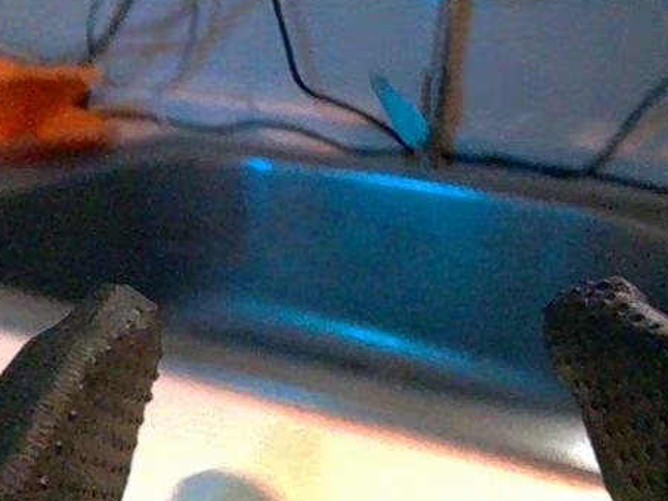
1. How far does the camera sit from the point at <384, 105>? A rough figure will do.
I'd estimate 21 inches.
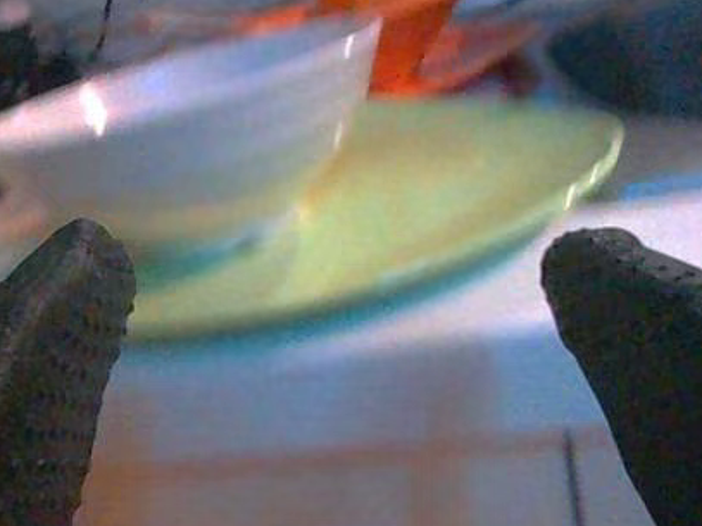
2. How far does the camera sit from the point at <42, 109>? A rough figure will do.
I'd estimate 11 inches.
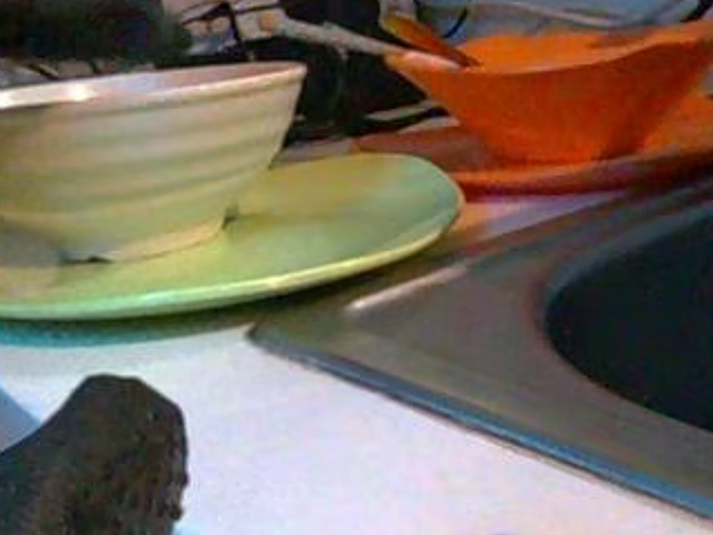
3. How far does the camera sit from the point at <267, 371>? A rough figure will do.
I'd estimate 10 inches.
